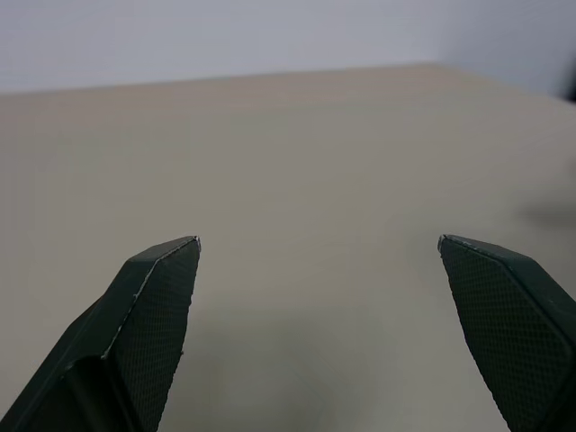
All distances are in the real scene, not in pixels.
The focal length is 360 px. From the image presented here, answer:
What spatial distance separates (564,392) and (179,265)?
80 millimetres

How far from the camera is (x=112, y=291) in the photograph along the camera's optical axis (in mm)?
67

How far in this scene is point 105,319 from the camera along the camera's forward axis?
6.2 cm

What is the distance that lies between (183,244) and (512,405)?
81 mm

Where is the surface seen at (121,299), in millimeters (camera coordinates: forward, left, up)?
(65, 31, -15)

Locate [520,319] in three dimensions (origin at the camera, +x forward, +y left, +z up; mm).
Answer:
(68, -45, -20)

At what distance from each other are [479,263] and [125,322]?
0.076m

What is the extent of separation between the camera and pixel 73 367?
5.5 centimetres

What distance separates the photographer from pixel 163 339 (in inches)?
2.95

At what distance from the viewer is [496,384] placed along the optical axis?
75 mm

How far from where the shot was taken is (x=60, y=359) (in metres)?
0.057

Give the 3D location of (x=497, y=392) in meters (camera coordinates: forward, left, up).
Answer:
(0.075, -0.045, -0.038)

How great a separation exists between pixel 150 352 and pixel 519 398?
73 millimetres

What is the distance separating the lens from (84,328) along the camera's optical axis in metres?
0.061

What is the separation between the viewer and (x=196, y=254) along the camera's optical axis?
0.101 meters

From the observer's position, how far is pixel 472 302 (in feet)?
0.279
